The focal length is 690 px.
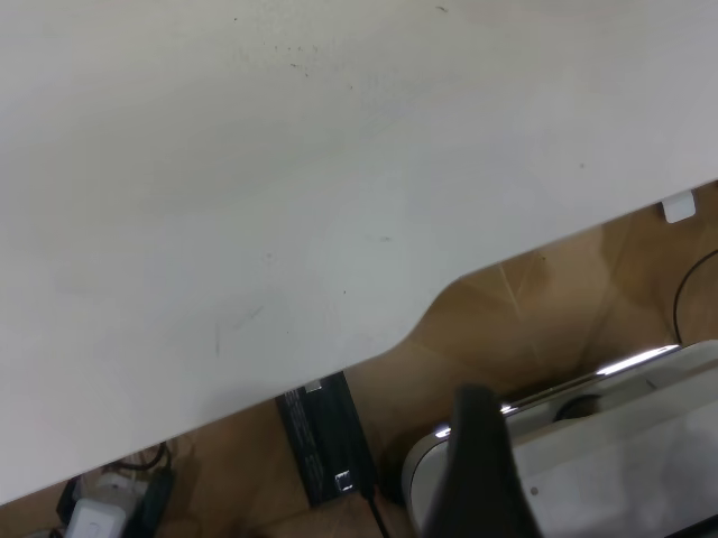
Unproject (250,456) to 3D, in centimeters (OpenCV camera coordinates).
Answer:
(-21.6, 33.6, 128.6)

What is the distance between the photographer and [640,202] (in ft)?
1.332

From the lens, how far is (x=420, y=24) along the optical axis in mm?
409

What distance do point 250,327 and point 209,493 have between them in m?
0.996

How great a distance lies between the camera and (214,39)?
39.7 cm

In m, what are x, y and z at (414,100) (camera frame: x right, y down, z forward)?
(0.028, -0.104, 0.403)

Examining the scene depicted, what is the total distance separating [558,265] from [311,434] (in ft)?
1.930

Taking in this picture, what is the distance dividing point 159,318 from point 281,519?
997 mm

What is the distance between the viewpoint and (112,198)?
382 mm

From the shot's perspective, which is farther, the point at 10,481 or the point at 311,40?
the point at 311,40

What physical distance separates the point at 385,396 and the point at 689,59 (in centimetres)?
98.3

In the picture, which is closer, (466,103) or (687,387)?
(466,103)

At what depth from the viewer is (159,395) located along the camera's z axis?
372 mm

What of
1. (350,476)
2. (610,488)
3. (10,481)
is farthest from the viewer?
(350,476)

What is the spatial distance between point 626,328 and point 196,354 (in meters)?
1.176

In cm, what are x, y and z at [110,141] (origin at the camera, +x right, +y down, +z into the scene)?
(-14.2, -7.6, 38.5)

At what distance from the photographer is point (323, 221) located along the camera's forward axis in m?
0.390

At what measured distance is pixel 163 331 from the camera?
37.6cm

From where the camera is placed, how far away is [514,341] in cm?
135.4

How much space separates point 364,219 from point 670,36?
8.63 inches

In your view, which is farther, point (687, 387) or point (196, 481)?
point (196, 481)

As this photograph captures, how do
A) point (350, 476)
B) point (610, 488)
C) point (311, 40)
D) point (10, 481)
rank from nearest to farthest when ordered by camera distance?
point (10, 481) → point (311, 40) → point (610, 488) → point (350, 476)

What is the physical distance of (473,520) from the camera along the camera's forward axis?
8.5 centimetres
